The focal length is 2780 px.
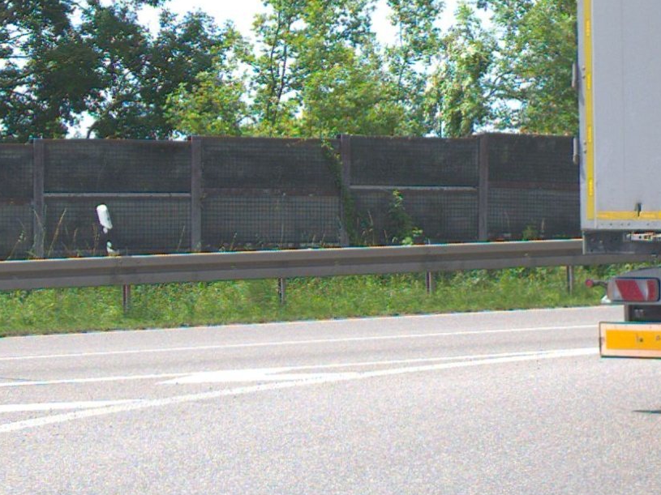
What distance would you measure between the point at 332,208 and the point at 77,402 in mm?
14353

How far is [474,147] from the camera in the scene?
1326 inches

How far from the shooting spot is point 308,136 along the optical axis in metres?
36.8

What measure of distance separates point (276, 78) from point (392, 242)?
634cm

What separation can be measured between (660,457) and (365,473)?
5.77 ft

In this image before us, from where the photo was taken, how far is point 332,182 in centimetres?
3257

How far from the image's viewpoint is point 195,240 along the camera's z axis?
3165 centimetres

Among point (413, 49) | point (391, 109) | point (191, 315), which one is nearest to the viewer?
point (191, 315)

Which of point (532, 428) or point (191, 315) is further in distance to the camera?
point (191, 315)

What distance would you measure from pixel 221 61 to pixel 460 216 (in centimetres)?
973

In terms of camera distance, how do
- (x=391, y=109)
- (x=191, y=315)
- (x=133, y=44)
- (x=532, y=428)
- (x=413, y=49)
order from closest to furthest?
1. (x=532, y=428)
2. (x=191, y=315)
3. (x=391, y=109)
4. (x=413, y=49)
5. (x=133, y=44)

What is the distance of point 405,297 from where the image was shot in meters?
31.7

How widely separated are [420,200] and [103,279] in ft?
17.3

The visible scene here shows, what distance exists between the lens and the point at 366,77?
36.3m

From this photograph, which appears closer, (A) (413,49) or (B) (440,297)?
(B) (440,297)

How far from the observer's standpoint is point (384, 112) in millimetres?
34235

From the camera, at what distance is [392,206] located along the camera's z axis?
3310cm

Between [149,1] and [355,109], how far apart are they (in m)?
11.0

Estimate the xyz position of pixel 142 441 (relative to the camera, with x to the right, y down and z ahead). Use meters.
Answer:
(-1.06, 1.08, 15.66)

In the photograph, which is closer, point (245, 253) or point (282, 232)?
point (245, 253)

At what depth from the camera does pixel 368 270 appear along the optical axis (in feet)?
102

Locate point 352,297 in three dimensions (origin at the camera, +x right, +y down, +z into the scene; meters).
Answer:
(0.24, 0.56, 31.37)

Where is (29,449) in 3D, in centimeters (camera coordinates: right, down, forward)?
(-165, 110, 1521)
